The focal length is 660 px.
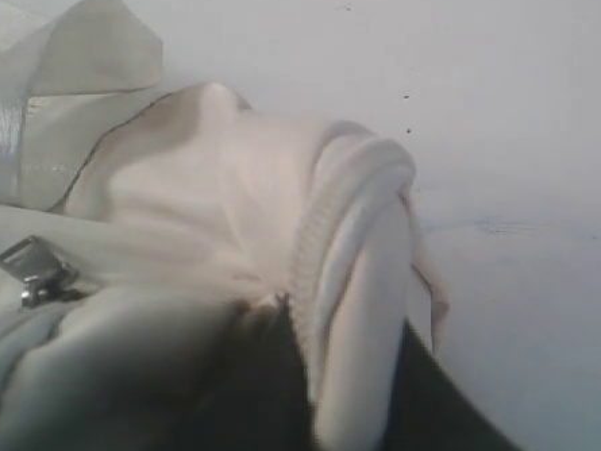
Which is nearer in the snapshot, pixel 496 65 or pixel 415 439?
pixel 415 439

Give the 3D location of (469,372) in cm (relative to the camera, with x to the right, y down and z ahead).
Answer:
(7.1, 6.2, 28.4)

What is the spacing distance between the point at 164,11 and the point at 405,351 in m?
0.38

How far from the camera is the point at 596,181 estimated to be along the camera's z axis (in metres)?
0.32

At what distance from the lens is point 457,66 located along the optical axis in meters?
0.37

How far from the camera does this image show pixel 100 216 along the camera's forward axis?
24.7 cm

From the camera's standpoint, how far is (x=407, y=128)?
352 millimetres

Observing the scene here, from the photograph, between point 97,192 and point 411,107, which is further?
point 411,107

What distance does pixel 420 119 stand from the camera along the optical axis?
35.4cm

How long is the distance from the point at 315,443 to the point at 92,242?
0.587 feet

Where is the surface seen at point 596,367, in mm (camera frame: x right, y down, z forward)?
(123, 59, 278)

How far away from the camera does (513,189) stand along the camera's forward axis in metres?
0.32

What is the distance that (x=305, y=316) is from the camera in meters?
0.10

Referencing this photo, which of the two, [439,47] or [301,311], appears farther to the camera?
[439,47]

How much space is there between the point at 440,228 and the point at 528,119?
0.08 metres

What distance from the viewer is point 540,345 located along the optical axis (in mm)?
285

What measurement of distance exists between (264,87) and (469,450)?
12.84 inches

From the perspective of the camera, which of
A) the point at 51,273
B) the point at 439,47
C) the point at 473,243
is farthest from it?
the point at 439,47

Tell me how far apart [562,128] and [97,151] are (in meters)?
0.23

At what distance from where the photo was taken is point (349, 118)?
0.36 m

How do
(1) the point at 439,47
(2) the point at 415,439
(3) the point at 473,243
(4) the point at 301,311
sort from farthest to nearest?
(1) the point at 439,47 > (3) the point at 473,243 > (4) the point at 301,311 > (2) the point at 415,439

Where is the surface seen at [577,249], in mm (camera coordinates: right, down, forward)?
(128, 11, 304)
